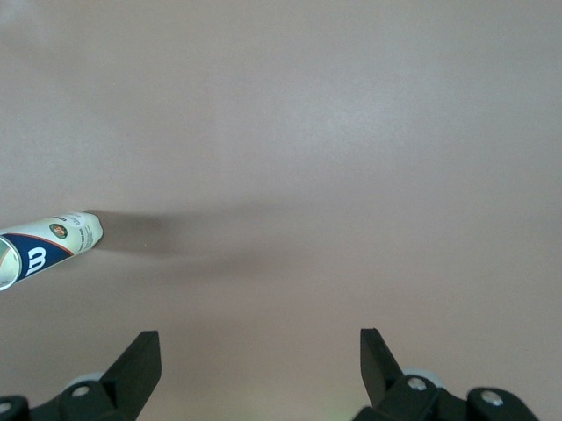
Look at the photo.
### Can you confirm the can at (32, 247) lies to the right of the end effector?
No.

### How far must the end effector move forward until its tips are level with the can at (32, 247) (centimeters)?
29.0

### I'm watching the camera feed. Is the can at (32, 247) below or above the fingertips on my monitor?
Above.

